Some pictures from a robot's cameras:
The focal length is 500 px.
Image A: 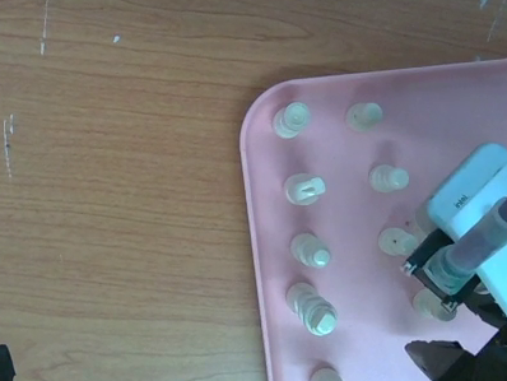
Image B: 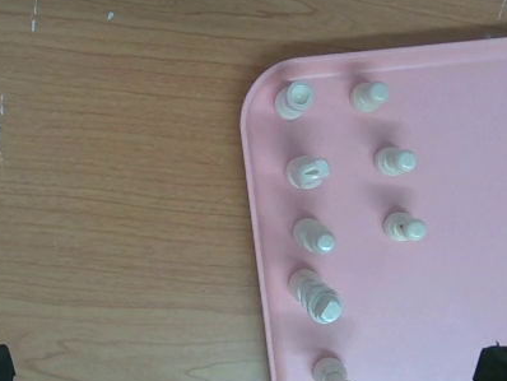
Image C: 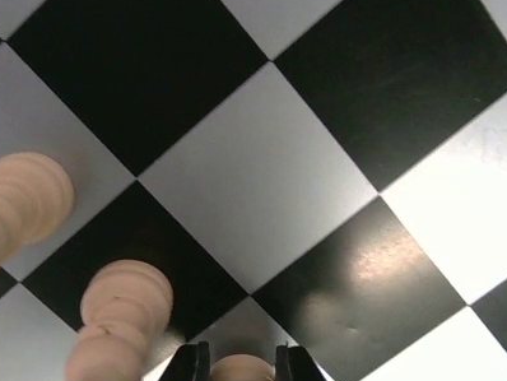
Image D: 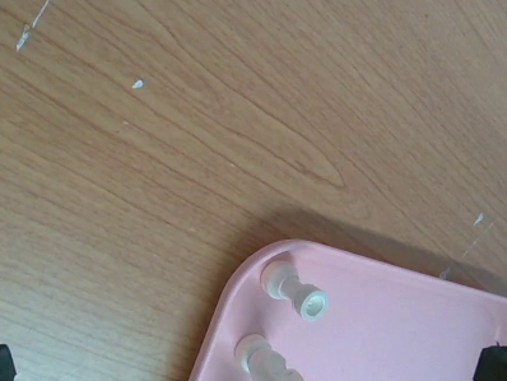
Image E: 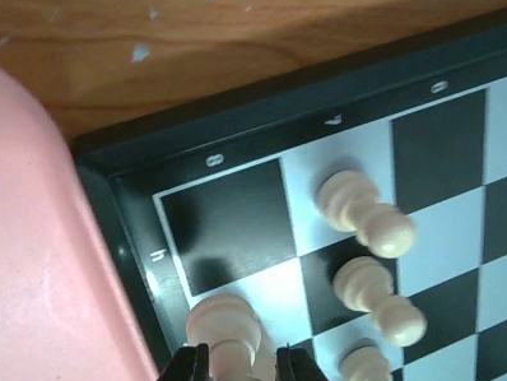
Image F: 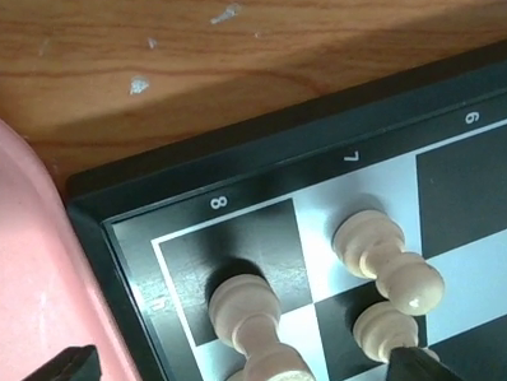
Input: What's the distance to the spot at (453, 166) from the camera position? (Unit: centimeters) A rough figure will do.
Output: about 12 cm
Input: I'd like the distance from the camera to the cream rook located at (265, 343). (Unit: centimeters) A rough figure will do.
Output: about 10 cm
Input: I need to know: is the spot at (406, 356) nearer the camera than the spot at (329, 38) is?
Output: yes
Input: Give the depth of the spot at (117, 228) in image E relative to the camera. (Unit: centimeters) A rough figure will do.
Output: about 12 cm
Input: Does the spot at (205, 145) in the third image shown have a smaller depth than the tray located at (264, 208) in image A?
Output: yes
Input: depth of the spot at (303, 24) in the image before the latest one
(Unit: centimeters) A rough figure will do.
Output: about 13 cm
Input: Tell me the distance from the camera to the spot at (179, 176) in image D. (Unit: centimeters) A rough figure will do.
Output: about 20 cm
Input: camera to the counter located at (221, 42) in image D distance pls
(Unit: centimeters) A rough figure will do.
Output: about 19 cm
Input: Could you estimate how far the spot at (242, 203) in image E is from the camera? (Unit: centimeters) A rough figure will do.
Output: about 13 cm
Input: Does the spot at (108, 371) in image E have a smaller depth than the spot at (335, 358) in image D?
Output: yes
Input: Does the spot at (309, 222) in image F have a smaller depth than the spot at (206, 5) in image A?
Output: yes
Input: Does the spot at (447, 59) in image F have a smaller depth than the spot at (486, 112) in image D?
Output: yes
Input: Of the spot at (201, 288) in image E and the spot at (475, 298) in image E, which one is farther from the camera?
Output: the spot at (475, 298) in image E
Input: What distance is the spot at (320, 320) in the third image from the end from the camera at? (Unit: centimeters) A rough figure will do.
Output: about 25 cm
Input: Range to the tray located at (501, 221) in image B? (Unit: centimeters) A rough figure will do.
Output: about 28 cm
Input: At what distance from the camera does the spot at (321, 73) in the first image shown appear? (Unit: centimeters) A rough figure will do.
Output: about 28 cm
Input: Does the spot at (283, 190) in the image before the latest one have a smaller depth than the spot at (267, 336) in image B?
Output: yes
